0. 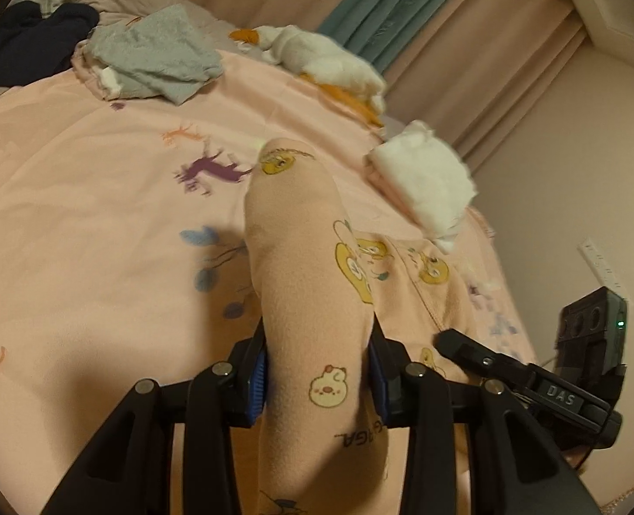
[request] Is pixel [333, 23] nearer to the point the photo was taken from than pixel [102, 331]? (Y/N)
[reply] N
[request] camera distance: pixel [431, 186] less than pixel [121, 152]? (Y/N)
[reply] N
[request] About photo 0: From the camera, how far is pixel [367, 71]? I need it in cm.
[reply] Estimated at 62.9 centimeters.
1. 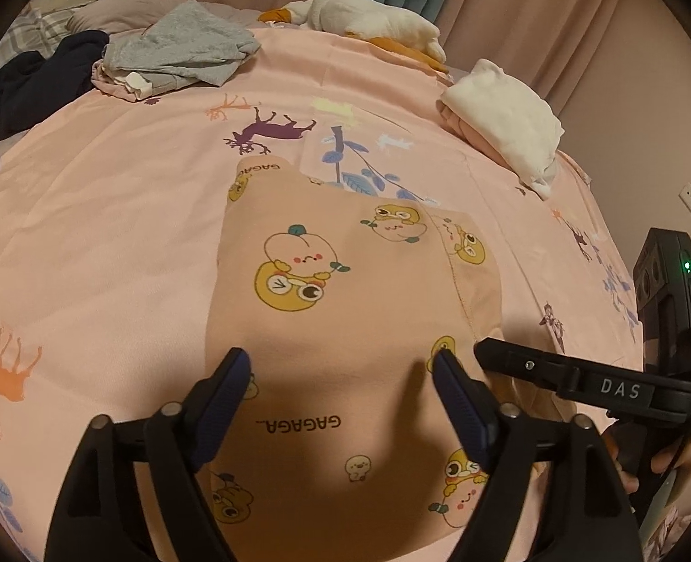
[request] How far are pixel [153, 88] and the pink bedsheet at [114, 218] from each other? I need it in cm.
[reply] Just about 26.9 centimeters.
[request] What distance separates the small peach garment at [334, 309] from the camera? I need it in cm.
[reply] Somewhere near 12.7 centimeters.
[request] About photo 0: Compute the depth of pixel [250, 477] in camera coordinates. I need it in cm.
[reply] I'd estimate 11.4 centimeters.
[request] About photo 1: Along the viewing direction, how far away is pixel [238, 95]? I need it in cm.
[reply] About 31.0 centimeters from the camera.
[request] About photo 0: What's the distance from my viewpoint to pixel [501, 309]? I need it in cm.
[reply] It's 61.6 centimeters away.
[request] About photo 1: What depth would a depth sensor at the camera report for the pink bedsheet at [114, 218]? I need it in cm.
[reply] The pink bedsheet at [114, 218] sits about 14.8 centimeters away.
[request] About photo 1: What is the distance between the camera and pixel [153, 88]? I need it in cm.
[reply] Depth: 25.4 centimeters.
